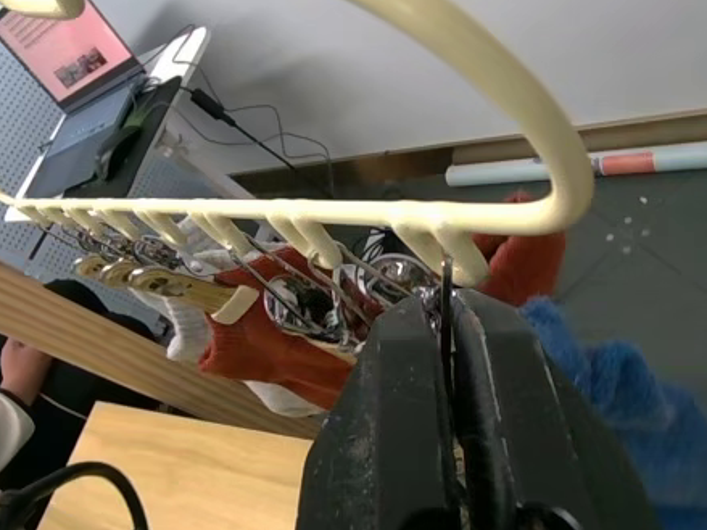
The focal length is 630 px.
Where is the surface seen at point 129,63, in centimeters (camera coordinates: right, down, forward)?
(-42.6, -38.5, 120.3)

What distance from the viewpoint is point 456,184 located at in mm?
1375

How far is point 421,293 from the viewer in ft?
0.309

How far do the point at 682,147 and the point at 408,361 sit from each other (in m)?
1.174

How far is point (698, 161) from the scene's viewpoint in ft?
3.449

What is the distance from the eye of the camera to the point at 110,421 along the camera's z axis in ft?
2.057

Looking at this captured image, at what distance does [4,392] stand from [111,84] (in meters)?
0.620

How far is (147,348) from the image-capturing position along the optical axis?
58.5cm

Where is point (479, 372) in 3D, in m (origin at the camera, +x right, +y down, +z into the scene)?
(0.015, 0.013, 0.075)

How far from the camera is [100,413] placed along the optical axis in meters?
0.648

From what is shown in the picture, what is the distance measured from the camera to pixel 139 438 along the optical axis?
576mm

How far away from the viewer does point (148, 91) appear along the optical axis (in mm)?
1135

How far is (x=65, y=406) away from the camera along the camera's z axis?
3.597 ft

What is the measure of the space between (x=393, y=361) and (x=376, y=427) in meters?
0.011

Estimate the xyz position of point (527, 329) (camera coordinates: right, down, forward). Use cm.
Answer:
(2.2, 0.8, 8.0)
